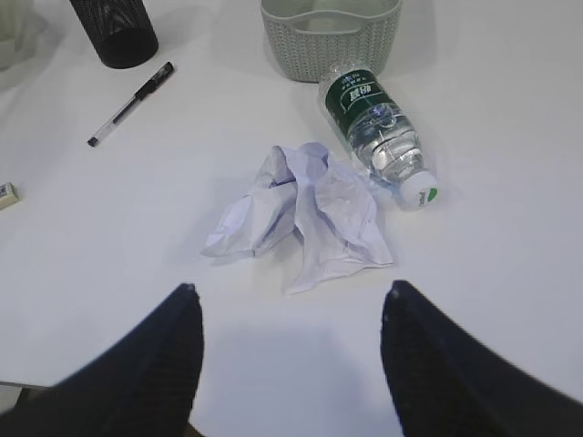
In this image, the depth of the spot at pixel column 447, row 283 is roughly 37.2 centimetres.
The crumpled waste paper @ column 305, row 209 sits 36.6 centimetres from the camera.
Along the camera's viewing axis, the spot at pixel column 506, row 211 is 40.6 centimetres out.
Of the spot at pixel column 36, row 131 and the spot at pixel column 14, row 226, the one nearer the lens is the spot at pixel column 14, row 226.
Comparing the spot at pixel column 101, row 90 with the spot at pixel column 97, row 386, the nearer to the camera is the spot at pixel column 97, row 386.
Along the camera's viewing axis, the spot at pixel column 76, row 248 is 42.8 centimetres out.
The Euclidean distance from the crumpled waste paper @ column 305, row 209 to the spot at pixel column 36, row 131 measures 36.2 centimetres.
